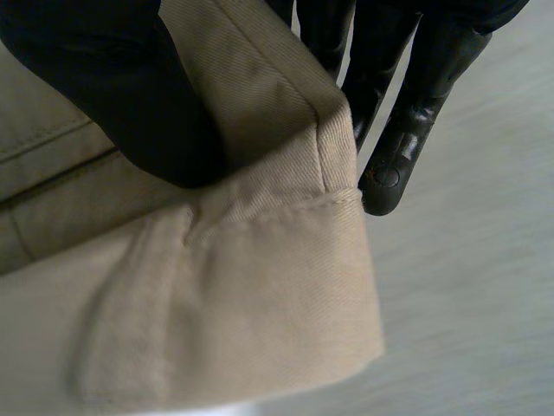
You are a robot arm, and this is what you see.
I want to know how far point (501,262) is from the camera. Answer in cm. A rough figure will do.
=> 50cm.
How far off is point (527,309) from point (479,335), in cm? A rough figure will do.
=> It's about 8cm.
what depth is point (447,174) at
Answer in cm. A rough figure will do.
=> That's 51cm.
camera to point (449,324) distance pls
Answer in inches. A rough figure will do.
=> Estimated at 20in.
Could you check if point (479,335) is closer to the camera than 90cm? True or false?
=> true
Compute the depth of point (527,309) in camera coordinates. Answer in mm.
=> I'd say 495mm.
